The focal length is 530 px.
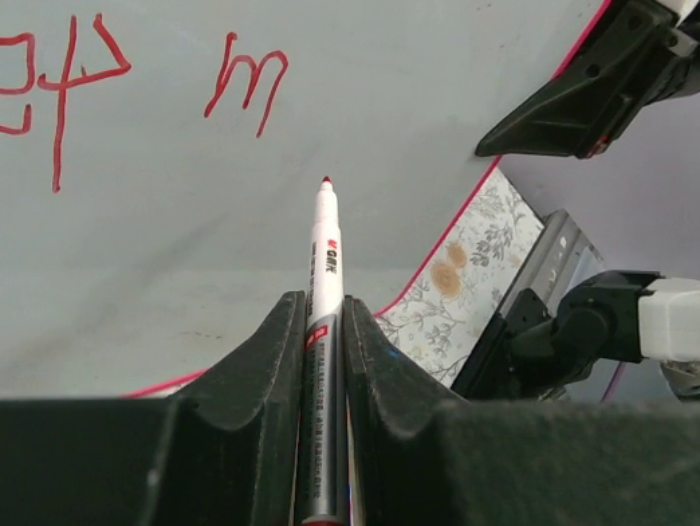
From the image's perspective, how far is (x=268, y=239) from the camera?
0.888 feet

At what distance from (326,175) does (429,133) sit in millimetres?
68

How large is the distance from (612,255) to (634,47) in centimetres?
50.2

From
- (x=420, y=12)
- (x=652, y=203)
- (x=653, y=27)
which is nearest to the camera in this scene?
(x=420, y=12)

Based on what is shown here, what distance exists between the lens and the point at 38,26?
5.42 inches

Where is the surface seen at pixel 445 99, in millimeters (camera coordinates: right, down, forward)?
(50, -85, 274)

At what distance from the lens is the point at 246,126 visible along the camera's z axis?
0.680 ft

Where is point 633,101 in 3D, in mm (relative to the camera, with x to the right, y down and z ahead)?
(182, -104, 337)

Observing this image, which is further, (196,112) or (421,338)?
(421,338)

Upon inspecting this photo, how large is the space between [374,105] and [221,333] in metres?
0.16

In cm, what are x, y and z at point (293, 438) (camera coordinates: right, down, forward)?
(-1.0, 3.0, 9.1)

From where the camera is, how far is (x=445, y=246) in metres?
0.56

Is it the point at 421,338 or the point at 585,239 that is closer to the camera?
the point at 421,338

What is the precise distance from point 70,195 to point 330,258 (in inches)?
3.97

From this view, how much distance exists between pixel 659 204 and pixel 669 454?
0.75 metres

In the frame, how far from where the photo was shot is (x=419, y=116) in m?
0.27

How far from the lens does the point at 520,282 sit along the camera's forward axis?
61.7 centimetres

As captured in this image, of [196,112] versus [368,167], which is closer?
[196,112]

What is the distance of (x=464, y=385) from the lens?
19.27 inches

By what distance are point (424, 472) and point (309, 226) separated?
24.3cm

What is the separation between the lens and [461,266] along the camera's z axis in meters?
0.56

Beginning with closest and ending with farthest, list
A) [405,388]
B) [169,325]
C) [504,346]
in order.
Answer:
[405,388] < [169,325] < [504,346]

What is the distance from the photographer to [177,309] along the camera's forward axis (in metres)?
0.27
